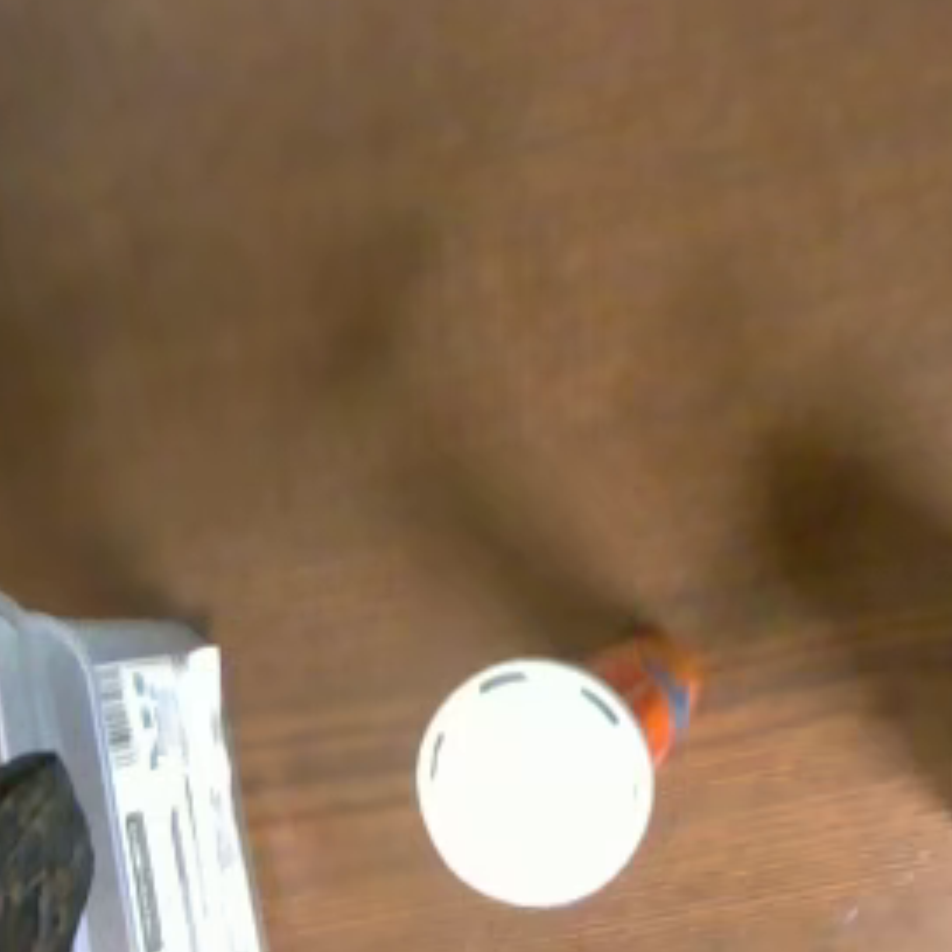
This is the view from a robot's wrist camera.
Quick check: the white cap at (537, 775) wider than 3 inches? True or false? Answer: false
